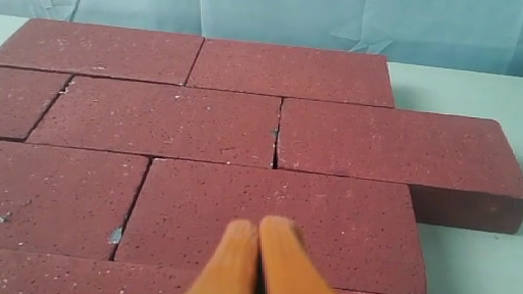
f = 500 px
The lateral correction needed for the brick at pixel (456, 161) is to the right.
The approach depth from the fingertips to the brick at pixel (456, 161) is about 343 mm.
